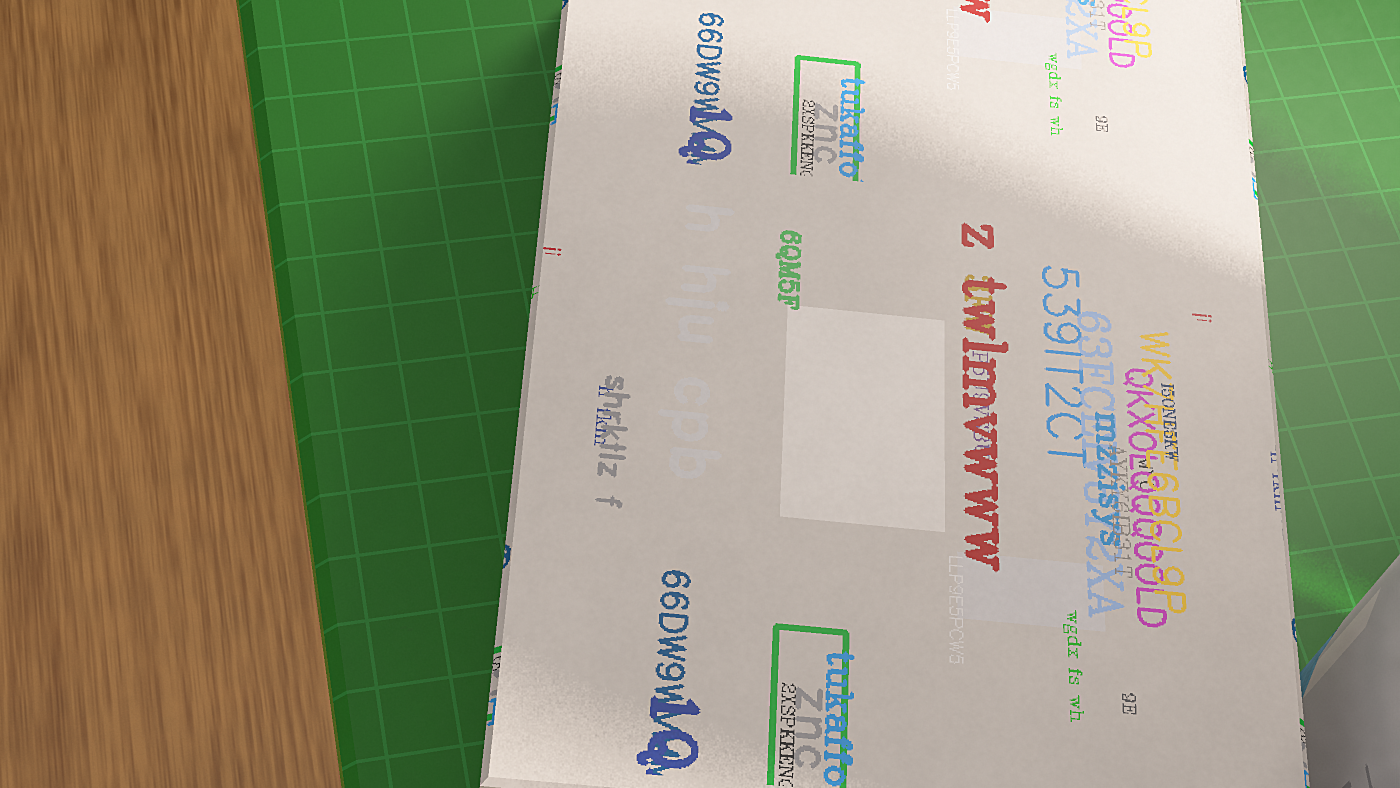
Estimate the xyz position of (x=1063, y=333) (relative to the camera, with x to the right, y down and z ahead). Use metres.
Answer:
(0.044, -0.007, 0.275)

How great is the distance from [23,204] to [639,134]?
123.1 centimetres

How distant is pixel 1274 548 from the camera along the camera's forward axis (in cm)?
26.3

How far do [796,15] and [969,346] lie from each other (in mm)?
53

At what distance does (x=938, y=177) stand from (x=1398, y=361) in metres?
0.11

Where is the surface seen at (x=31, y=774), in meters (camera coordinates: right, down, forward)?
(-0.369, 0.210, 1.253)

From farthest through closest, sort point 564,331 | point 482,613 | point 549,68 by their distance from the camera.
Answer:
point 549,68 > point 482,613 > point 564,331

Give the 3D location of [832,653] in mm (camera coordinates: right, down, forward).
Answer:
(15, 29, 250)

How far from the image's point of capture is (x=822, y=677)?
249 millimetres

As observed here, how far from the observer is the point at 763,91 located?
28.8 centimetres

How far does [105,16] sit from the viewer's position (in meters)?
1.52

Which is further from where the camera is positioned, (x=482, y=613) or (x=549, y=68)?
(x=549, y=68)

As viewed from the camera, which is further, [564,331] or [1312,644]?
[1312,644]

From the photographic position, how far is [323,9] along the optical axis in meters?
0.37

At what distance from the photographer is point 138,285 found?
4.644 feet

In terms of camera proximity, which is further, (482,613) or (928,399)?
(482,613)

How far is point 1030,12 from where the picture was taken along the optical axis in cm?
29.9

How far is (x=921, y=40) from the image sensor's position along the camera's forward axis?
295 mm

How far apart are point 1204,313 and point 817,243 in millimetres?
48

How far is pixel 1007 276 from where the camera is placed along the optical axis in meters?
0.28

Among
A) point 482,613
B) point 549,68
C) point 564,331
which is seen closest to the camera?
point 564,331

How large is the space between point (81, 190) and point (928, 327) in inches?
49.31

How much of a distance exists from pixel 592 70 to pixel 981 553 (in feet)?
0.26
